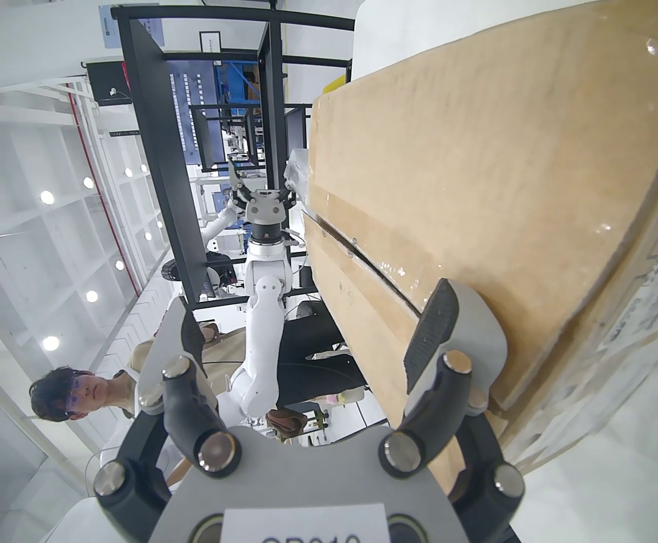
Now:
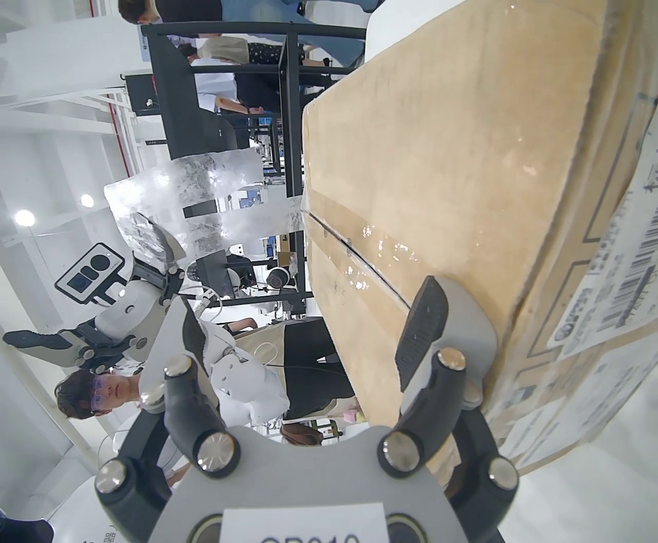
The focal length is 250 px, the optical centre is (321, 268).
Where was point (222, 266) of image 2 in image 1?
[202, 265]
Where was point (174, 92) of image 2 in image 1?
[146, 79]
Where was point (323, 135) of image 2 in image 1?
[333, 129]
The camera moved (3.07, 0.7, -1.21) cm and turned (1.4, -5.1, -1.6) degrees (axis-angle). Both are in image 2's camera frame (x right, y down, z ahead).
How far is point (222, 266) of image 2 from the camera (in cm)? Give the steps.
Same point in image 1: (202, 265)
Lens distortion: small
Without the rotation = (202, 265) rotated by (-1.4, 5.1, 1.6) degrees = (228, 268)
Shift in x = 228 − 222 = 6 px, too small to triangulate
Depth ≈ 98.4 cm
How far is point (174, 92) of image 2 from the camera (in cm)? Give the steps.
Same point in image 1: (146, 79)
Lens distortion: too large to triangulate
Depth ≈ 66.7 cm
